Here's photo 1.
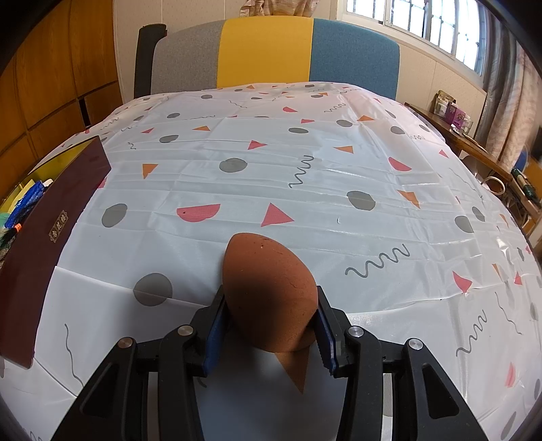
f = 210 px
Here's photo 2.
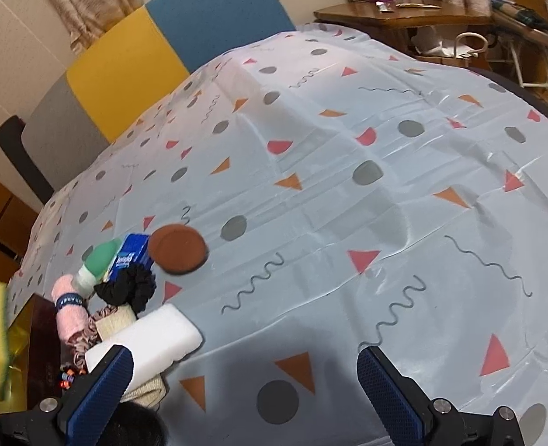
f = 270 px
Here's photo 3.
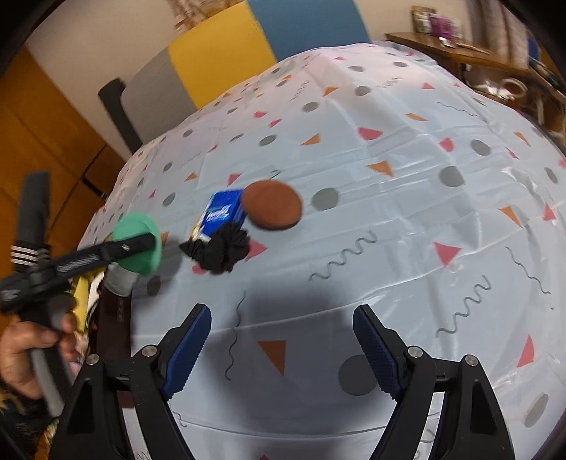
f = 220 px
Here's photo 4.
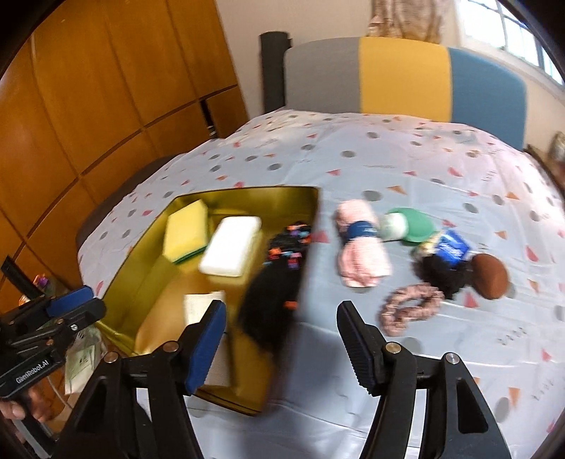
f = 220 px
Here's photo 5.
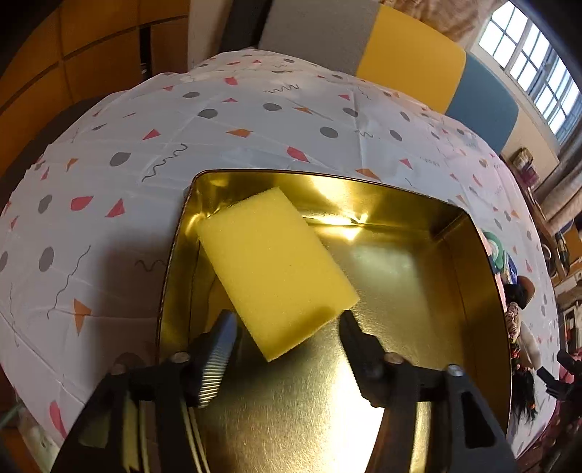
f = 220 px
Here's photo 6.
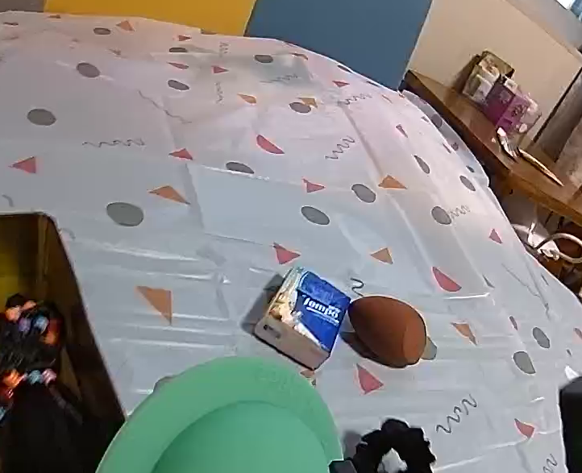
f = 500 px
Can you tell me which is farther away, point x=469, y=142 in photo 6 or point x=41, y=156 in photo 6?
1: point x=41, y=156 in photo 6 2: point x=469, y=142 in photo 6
2: point x=469, y=142 in photo 6
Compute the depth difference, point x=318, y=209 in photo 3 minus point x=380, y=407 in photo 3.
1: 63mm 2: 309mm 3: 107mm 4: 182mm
3: 107mm
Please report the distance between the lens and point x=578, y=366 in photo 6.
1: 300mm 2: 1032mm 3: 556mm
3: 556mm
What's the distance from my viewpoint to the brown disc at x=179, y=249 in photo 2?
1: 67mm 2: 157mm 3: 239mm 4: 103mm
3: 239mm
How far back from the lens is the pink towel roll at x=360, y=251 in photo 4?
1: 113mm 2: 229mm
2: 229mm
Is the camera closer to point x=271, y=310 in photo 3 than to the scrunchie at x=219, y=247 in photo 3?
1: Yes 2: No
1: Yes
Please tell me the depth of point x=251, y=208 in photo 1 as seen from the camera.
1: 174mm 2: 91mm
1: 174mm
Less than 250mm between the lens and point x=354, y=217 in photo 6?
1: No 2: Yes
1: No
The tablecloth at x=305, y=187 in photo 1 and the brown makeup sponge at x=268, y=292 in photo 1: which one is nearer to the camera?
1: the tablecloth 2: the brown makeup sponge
2: the brown makeup sponge
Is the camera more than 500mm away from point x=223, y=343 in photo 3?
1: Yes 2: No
2: No
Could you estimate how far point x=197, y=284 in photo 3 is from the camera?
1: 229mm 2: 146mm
1: 229mm
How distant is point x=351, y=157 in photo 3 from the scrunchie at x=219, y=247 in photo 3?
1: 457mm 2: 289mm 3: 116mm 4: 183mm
4: 183mm
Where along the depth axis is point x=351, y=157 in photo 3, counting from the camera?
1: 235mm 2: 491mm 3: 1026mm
1: 235mm
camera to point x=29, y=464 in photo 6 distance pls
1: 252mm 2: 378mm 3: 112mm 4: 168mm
4: 168mm
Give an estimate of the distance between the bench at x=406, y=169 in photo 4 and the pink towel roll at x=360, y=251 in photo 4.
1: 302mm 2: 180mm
1: 302mm
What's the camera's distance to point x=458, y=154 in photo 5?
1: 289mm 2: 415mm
2: 415mm
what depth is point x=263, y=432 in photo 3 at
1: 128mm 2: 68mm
1: 128mm
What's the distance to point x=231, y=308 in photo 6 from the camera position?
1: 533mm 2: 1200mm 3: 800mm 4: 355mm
4: 355mm
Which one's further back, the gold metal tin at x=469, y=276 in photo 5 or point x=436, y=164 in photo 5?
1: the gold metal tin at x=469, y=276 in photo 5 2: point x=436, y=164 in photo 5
2: point x=436, y=164 in photo 5
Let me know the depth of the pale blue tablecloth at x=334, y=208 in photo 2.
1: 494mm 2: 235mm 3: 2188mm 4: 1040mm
2: 235mm
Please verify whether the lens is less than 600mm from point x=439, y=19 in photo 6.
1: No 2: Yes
1: No
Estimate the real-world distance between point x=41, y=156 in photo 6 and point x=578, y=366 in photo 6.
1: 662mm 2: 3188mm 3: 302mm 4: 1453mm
1: 662mm
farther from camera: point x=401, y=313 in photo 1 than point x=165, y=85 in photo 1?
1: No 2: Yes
1: No
